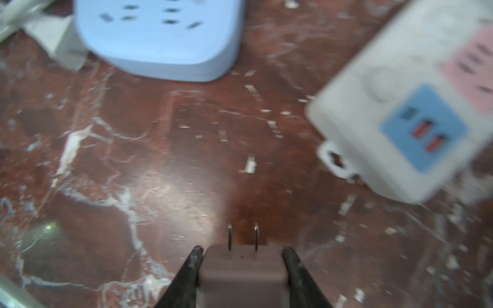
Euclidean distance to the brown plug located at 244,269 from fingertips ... 1.8 cm
